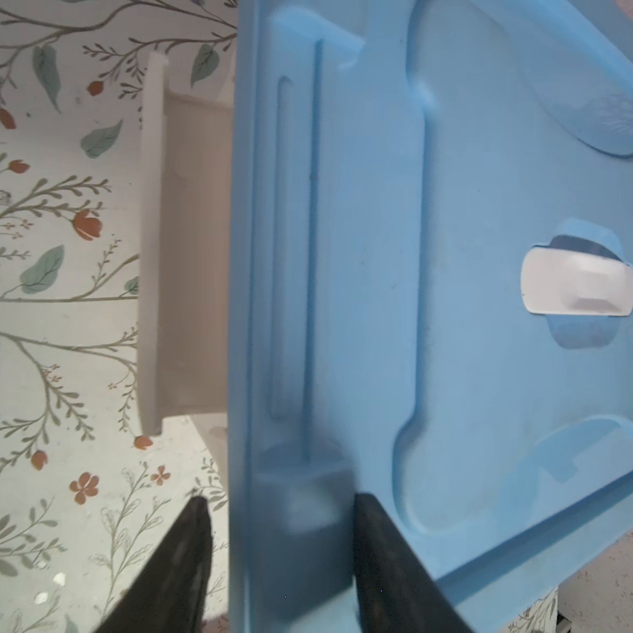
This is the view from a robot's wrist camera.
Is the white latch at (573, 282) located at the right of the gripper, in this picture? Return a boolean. True
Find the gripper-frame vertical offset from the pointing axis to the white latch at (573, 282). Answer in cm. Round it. Up 3 cm
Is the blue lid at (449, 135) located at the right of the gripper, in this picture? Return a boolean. True
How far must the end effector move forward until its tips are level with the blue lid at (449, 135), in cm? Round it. 7 cm
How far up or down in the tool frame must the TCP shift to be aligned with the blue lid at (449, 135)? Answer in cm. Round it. Up 8 cm
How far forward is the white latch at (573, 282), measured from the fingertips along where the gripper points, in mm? 83 mm
